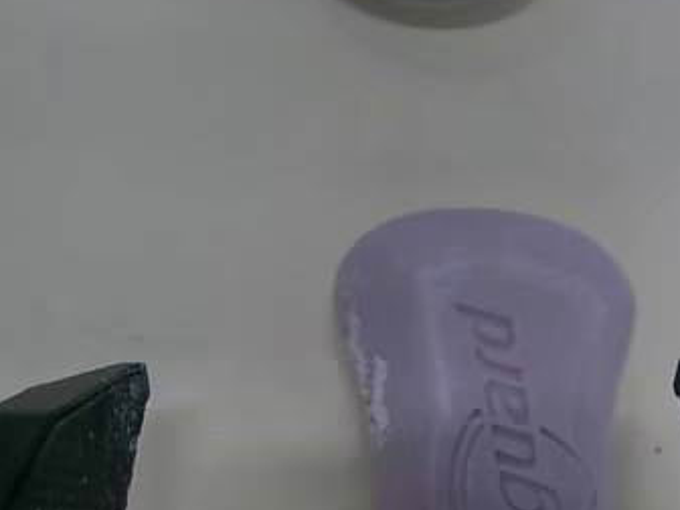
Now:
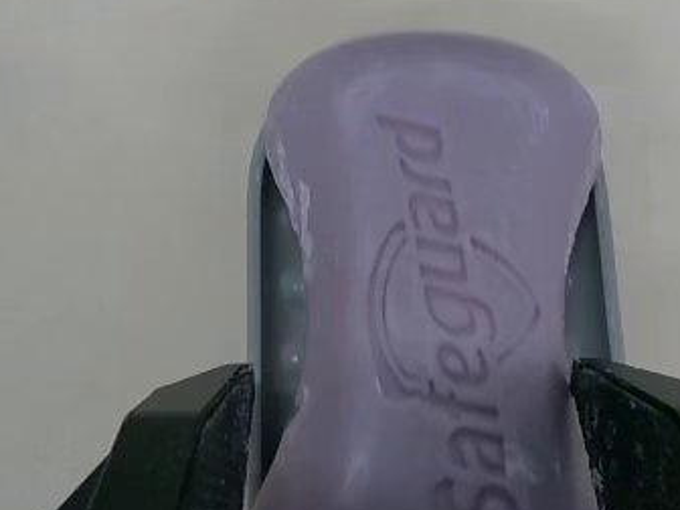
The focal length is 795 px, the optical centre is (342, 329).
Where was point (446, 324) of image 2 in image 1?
moved
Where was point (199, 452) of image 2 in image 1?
on the gripper
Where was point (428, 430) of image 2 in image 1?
moved
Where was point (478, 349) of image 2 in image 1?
moved
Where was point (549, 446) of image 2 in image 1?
moved
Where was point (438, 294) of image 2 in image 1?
moved
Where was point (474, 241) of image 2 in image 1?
moved
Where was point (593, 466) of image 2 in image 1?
on the gripper
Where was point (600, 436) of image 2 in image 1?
on the gripper
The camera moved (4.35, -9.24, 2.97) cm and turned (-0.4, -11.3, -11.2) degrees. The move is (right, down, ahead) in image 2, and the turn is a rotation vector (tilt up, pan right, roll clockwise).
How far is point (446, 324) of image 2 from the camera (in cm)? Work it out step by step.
Same point in image 1: it moved, so can't triangulate
Depth by eye ≈ 9.9 cm
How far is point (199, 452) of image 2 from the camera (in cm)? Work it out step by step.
Same point in image 1: it moves with the camera, so can't triangulate
Depth by eye ≈ 7.4 cm
